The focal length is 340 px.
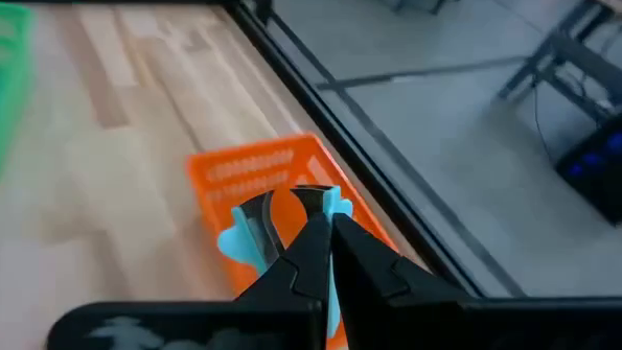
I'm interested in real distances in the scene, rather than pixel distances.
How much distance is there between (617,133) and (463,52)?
1382 mm

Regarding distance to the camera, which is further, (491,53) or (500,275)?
(491,53)

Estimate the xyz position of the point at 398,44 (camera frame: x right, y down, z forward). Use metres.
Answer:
(0.685, -1.023, 2.646)

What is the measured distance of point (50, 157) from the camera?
0.261m

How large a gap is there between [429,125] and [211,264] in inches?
79.53

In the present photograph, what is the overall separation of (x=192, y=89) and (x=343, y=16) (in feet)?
8.510

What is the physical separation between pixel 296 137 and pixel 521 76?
283.3 centimetres

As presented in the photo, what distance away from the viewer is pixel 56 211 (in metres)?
0.237

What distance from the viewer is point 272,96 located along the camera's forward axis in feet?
1.304

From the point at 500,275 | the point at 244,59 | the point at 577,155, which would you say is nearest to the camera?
the point at 244,59

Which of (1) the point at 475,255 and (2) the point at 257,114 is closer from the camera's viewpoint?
(2) the point at 257,114

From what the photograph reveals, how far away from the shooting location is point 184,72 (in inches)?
14.70

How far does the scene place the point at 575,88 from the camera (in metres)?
2.503

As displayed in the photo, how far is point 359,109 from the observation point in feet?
6.399

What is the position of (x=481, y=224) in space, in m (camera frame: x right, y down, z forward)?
(0.843, 0.243, 1.688)

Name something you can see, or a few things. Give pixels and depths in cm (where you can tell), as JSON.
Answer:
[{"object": "light-blue stapler remover", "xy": [246, 233]}, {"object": "orange basket", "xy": [255, 169], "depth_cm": 26.9}]

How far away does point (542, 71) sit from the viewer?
251.1 centimetres

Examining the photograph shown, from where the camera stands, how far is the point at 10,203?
23.0 centimetres
